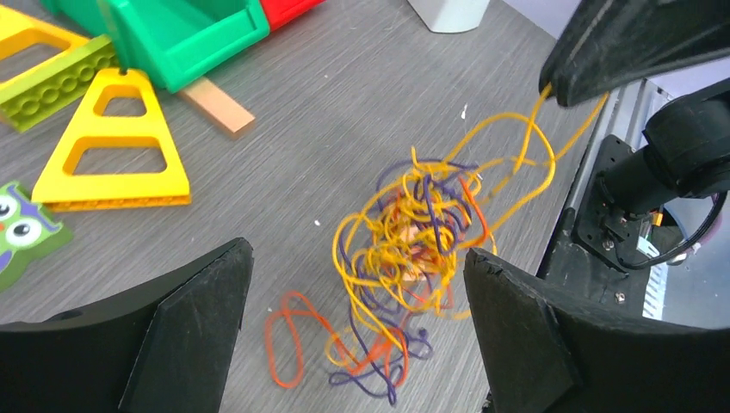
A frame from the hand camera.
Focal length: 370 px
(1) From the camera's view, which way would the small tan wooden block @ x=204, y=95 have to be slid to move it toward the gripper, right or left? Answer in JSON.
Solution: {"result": "right"}
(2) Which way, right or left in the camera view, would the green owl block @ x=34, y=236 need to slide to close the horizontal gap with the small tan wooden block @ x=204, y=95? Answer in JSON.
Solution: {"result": "right"}
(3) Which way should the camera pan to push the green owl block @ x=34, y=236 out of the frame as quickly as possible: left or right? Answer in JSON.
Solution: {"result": "right"}
